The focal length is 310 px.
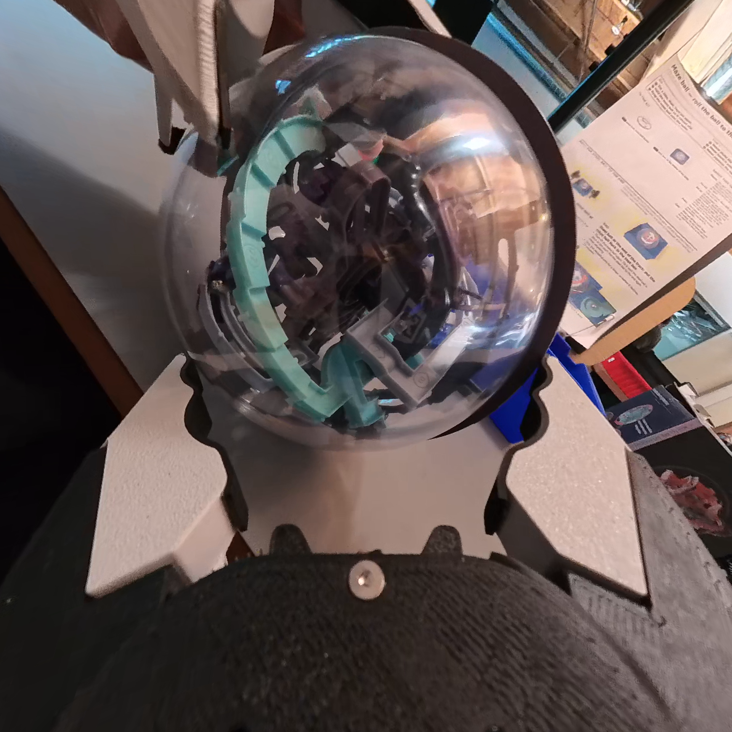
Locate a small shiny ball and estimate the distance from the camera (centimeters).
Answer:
[217,283], 10.0 centimeters

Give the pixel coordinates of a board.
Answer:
(653, 178)

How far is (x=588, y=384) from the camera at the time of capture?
1.335ft

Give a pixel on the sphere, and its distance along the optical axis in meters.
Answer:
(364,237), 0.095 meters

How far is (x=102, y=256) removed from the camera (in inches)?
6.43

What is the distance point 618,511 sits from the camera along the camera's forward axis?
0.064m

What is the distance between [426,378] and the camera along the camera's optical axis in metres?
0.102

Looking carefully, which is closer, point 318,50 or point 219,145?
point 219,145

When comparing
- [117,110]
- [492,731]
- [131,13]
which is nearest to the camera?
[492,731]

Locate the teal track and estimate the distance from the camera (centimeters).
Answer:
[253,245], 9.1 centimeters

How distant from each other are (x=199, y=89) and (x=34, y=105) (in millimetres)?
238

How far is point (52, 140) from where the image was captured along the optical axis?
7.23 inches

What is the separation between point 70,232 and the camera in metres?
0.158

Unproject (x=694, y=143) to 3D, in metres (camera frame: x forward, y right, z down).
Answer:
(0.504, 0.540, -0.366)

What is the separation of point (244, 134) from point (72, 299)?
0.120 meters

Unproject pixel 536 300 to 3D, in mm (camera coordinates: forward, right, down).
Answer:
(105, 58, -22)

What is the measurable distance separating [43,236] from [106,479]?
0.505 feet

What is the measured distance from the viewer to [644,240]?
1.630ft

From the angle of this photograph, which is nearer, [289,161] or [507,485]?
[507,485]

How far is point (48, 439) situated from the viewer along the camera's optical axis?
5.92 inches

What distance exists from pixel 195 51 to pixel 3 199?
0.167 metres
